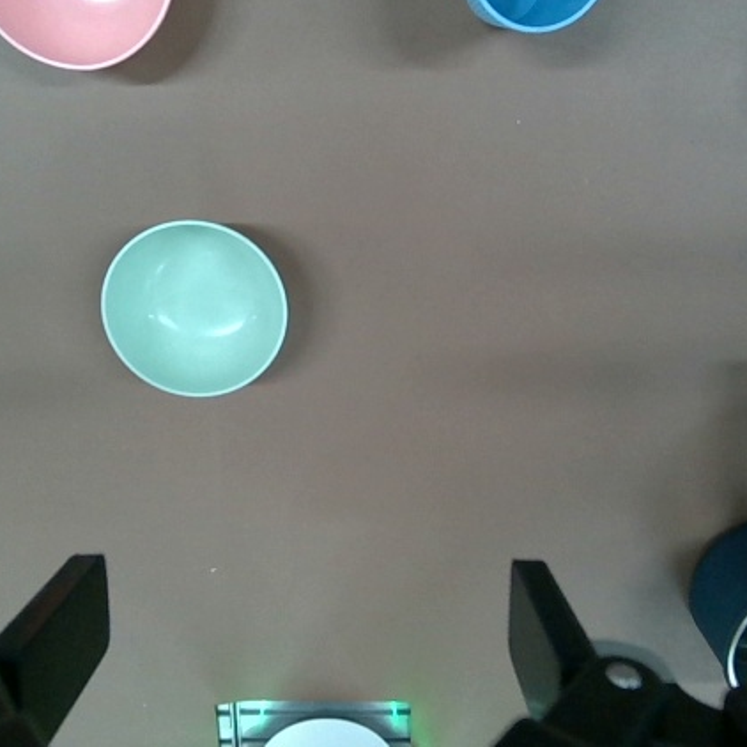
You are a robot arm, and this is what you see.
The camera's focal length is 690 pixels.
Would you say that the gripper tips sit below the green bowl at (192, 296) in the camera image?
Yes
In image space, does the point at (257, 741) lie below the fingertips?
Yes
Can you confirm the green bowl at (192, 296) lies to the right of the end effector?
No
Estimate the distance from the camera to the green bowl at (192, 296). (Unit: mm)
About 557mm
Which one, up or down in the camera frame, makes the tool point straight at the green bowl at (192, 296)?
Up
